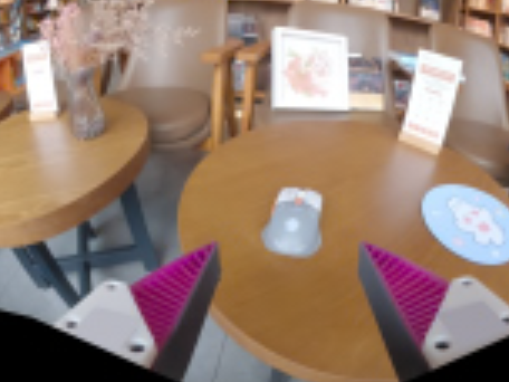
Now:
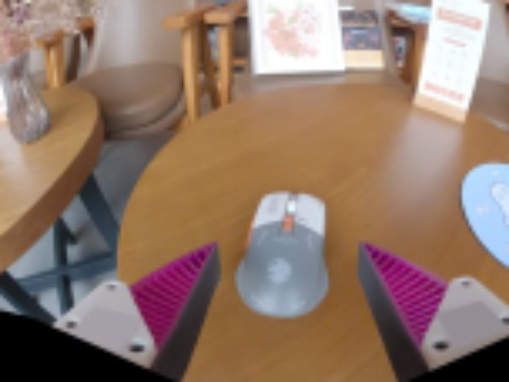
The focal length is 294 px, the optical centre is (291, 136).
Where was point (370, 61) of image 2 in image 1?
[371, 103]
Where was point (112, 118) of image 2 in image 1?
[151, 131]
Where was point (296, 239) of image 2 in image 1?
[303, 209]
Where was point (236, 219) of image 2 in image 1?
[262, 203]
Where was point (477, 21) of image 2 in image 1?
[451, 75]
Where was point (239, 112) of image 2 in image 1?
[263, 135]
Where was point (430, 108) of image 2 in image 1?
[411, 142]
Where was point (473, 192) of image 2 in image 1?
[432, 201]
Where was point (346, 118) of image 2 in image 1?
[344, 146]
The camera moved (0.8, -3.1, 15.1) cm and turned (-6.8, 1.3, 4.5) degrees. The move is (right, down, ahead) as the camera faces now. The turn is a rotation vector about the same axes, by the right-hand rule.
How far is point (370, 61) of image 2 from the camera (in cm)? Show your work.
In image 1: (371, 103)
Lens distortion: small
With the camera's turn undone = (371, 103) rotated by (6.8, -1.3, -4.5) degrees = (361, 61)
Disparity in x = 361 - 370 = -9 px, too small to triangulate
Depth: about 91.4 cm
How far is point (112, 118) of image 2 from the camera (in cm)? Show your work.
In image 1: (151, 131)
Lens distortion: too large to triangulate
Depth: about 66.1 cm
